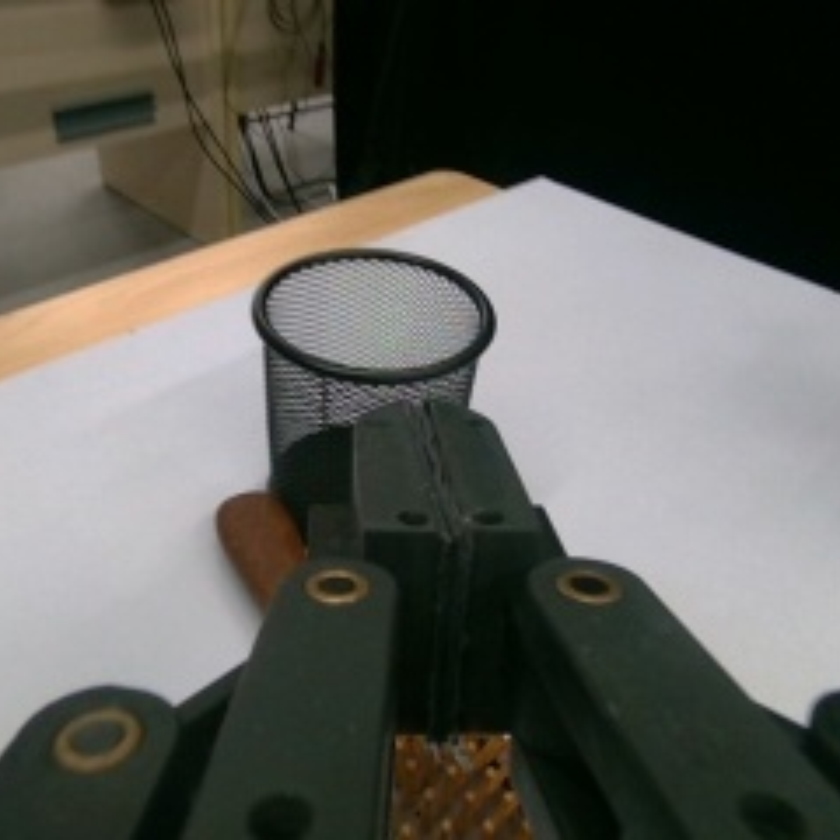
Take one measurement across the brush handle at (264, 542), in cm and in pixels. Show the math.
Real size ≈ 2.7 cm
Endpoints: (233, 563), (292, 526)
Apparent size = √((292 − 233)² + (563 − 526)²) = 70 px
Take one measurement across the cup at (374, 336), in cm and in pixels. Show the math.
Real size ≈ 9.6 cm
Endpoints: (268, 421), (457, 270)
Apparent size = √((457 − 268)² + (421 − 270)²) = 242 px
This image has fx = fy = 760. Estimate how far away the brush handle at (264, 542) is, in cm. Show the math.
Distance from the camera = focal length × real size / apparent size = 760 × 2.7 / 70 = 29.3 cm
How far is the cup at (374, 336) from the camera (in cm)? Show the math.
Distance from the camera = focal length × real size / apparent size = 760 × 9.6 / 242 = 30.1 cm
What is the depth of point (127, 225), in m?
1.924
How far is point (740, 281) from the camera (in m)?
0.520
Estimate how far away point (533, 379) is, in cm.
42.0
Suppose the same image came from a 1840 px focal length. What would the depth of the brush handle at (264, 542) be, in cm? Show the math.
Distance from the camera = focal length × real size / apparent size = 1840 × 2.7 / 70 = 71.0 cm
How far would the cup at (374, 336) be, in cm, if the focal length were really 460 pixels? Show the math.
Distance from the camera = focal length × real size / apparent size = 460 × 9.6 / 242 = 18.2 cm
